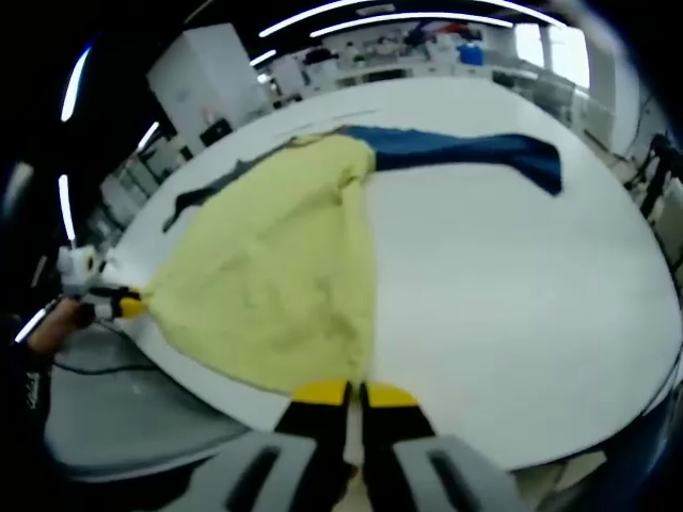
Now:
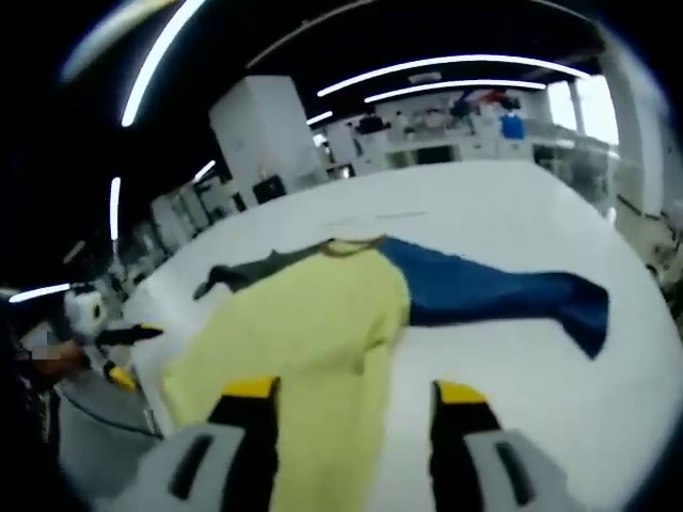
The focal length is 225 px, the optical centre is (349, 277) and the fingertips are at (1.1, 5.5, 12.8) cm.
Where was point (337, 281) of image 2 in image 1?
[305, 159]
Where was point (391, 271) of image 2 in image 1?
[354, 142]
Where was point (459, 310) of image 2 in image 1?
[421, 155]
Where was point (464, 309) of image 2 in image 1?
[425, 155]
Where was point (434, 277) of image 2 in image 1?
[395, 142]
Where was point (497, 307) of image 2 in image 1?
[455, 154]
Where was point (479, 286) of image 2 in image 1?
[437, 143]
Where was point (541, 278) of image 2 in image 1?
[494, 137]
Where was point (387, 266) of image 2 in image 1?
[350, 140]
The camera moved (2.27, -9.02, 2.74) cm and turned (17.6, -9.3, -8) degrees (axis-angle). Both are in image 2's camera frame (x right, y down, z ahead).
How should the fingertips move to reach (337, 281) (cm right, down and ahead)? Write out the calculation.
Same point in image 1: (305, 159)
Lens distortion: too large to triangulate
Estimated depth ≈ 33.3 cm
Right of the camera = (x − centre x) × depth ÷ focal length = (337 − 349) × 33.3 ÷ 225 = -1.8 cm
Down from the camera = (y − centre y) × depth ÷ focal length = (281 − 277) × 33.3 ÷ 225 = 0.6 cm
Offset = (right, down, depth) − fingertips = (-1.8, 0.6, 33.3) − (1.1, 5.5, 12.8) = (-2.9, -4.9, 20.5) cm
Would closing now pinch that exact spot? no
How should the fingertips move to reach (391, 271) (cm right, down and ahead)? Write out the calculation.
Same point in image 1: (354, 142)
Lens distortion: too large to triangulate
Estimated depth ≈ 30.6 cm
Right of the camera = (x − centre x) × depth ÷ focal length = (391 − 349) × 30.6 ÷ 225 = 5.7 cm
Down from the camera = (y − centre y) × depth ÷ focal length = (271 − 277) × 30.6 ÷ 225 = -0.8 cm
Offset = (right, down, depth) − fingertips = (5.7, -0.8, 30.6) − (1.1, 5.5, 12.8) = (4.6, -6.3, 17.8) cm
Would closing now pinch that exact spot? no
